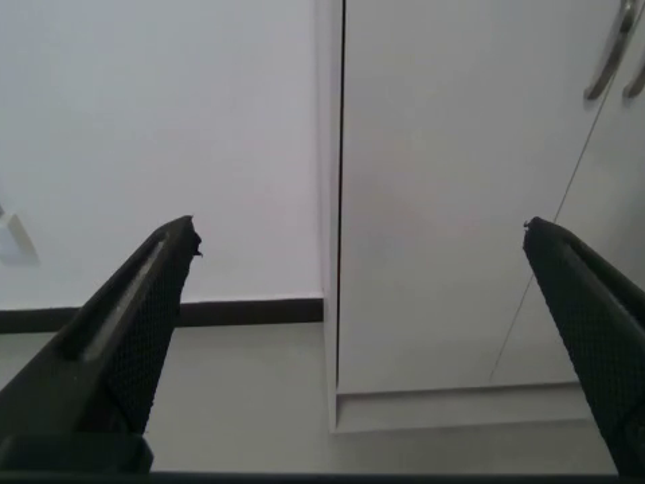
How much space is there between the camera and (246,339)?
83.6 cm

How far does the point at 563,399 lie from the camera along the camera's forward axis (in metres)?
0.764

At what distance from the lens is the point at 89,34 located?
0.542 metres

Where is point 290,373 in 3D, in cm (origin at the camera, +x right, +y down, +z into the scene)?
(-6.0, 24.0, 79.3)

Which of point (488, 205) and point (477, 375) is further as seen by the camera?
point (477, 375)

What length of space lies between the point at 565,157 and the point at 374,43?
0.218m

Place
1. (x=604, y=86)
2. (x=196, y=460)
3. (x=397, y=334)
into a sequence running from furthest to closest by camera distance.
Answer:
(x=196, y=460), (x=397, y=334), (x=604, y=86)

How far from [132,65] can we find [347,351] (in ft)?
1.545

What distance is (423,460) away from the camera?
69.9cm

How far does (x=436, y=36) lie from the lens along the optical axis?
32.9 centimetres

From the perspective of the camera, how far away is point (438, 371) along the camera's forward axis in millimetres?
623

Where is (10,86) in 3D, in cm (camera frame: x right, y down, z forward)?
(-41.5, -20.6, 57.2)

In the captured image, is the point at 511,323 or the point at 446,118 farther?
the point at 511,323

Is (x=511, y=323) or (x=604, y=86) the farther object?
(x=511, y=323)

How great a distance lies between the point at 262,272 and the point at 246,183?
0.185 m

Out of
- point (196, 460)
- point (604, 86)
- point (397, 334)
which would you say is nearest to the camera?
point (604, 86)

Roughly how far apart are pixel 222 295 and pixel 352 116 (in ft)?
1.791

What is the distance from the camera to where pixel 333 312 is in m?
0.516

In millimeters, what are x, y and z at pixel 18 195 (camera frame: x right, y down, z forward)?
(-472, -72, 666)

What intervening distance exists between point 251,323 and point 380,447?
13.04 inches

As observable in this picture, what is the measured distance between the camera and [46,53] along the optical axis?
1.810 ft

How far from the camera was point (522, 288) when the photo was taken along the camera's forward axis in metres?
0.517

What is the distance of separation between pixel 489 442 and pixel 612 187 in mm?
491
